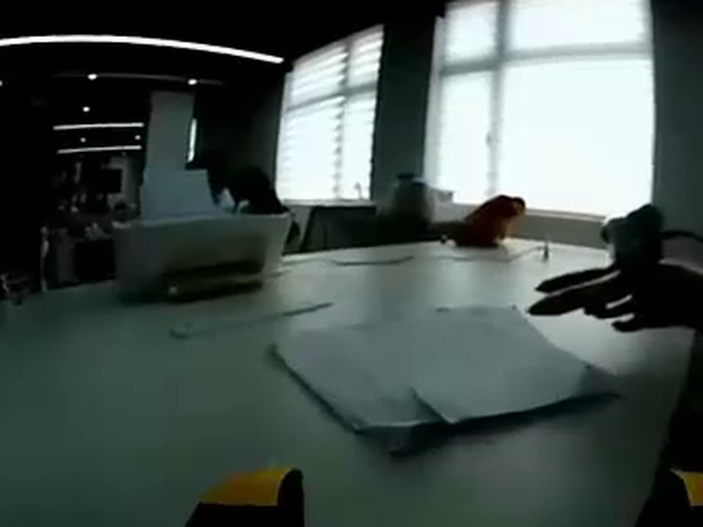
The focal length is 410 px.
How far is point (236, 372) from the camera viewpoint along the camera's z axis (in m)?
0.427

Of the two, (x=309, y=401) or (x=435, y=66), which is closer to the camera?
(x=309, y=401)

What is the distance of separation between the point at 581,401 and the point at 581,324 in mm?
275

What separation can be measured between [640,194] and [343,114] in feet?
9.320

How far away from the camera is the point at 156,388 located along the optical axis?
1.258 ft

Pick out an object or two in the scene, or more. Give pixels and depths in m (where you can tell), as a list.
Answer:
- papers (439,370): 0.413 m
- table (75,439)

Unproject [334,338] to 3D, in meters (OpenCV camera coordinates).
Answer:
(-0.025, 0.098, 0.533)

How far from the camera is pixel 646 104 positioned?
1.752 m

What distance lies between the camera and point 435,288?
2.748 ft

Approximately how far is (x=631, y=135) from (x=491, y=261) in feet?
4.913

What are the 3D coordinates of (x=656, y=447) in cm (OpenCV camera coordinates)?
(23.3, 15.0, 22.9)

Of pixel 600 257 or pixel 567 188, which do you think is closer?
pixel 600 257

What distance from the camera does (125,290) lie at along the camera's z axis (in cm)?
78.3

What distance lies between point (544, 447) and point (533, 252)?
1359mm

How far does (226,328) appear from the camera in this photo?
0.582 meters

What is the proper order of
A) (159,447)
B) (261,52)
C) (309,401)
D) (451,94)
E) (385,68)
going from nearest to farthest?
(159,447) → (309,401) → (451,94) → (385,68) → (261,52)

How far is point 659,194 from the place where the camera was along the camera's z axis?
173.2 cm

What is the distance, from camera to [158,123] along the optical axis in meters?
4.931
